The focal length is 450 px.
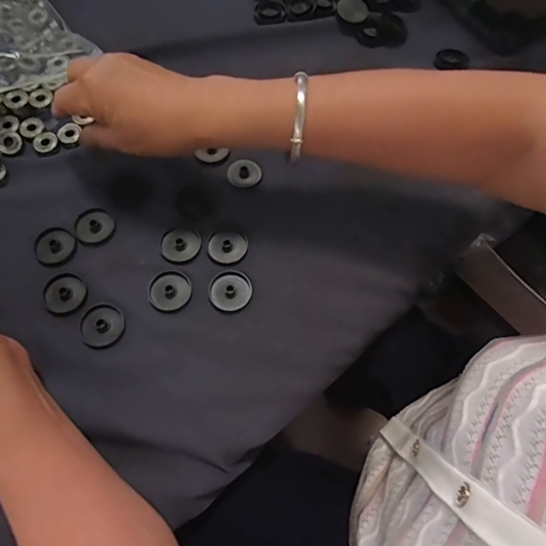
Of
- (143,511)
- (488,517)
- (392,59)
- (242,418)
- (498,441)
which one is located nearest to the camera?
(488,517)

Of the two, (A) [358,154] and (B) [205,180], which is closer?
(A) [358,154]

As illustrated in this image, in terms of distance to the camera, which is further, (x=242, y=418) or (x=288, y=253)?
(x=288, y=253)

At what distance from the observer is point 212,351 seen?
33.7 cm

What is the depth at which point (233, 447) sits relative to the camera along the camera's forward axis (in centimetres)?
31.1

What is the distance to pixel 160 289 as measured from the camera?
1.165ft

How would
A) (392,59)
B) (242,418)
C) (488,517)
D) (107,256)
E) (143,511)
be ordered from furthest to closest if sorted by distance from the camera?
1. (392,59)
2. (107,256)
3. (242,418)
4. (143,511)
5. (488,517)

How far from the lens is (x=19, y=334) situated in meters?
0.337

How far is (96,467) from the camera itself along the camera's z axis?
0.920 feet

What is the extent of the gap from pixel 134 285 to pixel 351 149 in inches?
7.77

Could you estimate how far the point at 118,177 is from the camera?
39.4cm

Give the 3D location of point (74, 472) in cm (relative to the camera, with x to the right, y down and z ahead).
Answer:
(-11.8, 11.9, 26.6)

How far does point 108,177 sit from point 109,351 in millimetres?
157

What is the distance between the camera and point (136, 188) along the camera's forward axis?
0.390 m

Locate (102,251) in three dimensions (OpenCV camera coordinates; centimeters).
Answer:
(-14.2, -1.8, 37.1)

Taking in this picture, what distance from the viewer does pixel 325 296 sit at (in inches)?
14.39

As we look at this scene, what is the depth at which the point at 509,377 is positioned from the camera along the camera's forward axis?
0.826ft

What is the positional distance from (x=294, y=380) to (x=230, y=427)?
0.189 feet

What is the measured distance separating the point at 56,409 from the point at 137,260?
0.425 ft

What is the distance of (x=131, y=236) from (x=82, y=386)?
127 mm

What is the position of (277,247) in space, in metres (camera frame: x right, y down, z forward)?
(0.004, -0.021, 0.372)

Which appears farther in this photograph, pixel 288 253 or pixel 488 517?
pixel 288 253

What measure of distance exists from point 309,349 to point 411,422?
0.114 metres
